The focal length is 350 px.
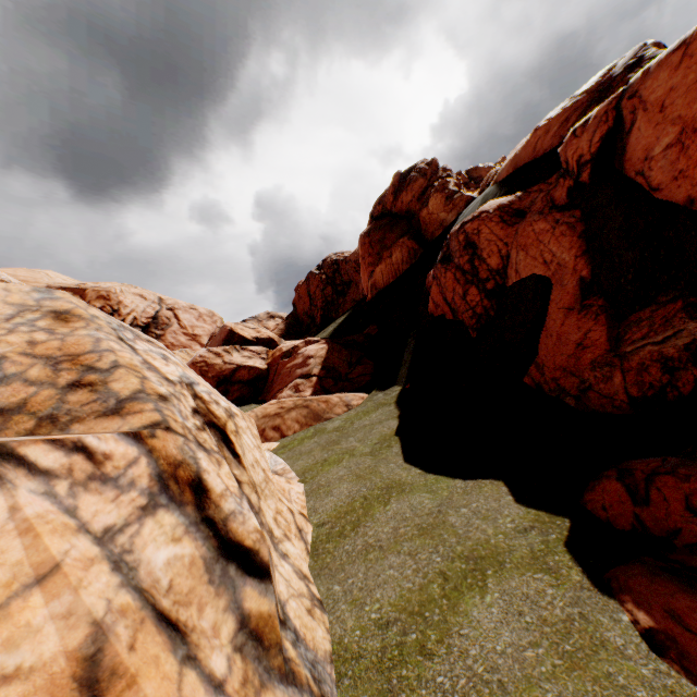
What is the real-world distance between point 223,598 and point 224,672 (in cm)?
69

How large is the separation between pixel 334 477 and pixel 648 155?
1194 centimetres

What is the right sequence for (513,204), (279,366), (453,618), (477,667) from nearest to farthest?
(477,667) → (453,618) → (513,204) → (279,366)

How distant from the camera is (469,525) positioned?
6.87 m

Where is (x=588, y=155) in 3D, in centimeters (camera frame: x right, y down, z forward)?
(733, -590, 1063)

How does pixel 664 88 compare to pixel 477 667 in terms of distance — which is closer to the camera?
pixel 477 667

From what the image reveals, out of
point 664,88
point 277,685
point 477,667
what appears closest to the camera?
point 277,685

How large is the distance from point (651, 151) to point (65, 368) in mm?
13347

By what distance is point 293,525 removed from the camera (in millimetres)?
7426

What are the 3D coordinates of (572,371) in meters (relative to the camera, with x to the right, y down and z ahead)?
(6.16, 0.64, 9.59)

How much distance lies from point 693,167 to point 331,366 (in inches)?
670

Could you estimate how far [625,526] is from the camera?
5.84 meters

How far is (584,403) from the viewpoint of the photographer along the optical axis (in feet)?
30.2

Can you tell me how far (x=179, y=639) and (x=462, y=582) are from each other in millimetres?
4401

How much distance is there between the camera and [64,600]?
2627 mm

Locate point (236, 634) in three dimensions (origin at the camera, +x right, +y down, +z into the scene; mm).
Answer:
(-1195, 3060, 3730)

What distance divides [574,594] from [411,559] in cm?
256

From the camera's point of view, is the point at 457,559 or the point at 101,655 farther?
the point at 457,559

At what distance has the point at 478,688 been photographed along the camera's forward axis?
13.7 feet

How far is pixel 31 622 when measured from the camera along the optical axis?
2459 millimetres

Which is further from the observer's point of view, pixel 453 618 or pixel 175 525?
pixel 453 618

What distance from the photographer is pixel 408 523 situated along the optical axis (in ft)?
24.2

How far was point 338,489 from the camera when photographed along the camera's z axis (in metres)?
9.43
